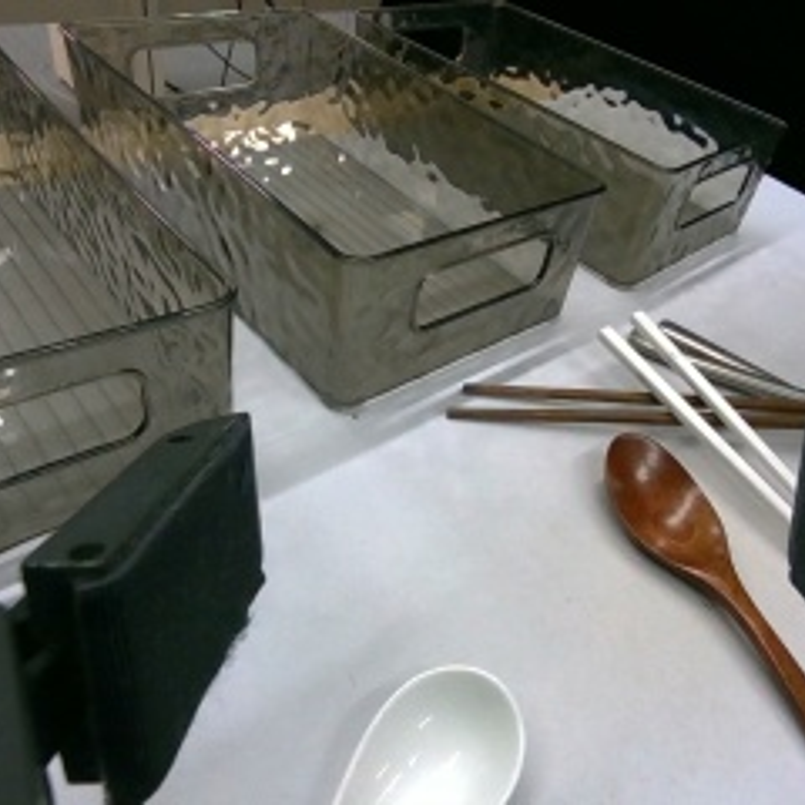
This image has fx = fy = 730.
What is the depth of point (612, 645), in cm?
25.2
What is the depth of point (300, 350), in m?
0.312
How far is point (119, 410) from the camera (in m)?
0.286
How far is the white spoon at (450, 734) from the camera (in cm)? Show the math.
Physical size ≈ 4.3 cm
Edges: (367, 734), (521, 734)
Apparent size = 521 - 367 = 154 px
Distance from the camera = focal length · physical size / apparent size = 730 · 4.3 / 154 = 20.4 cm
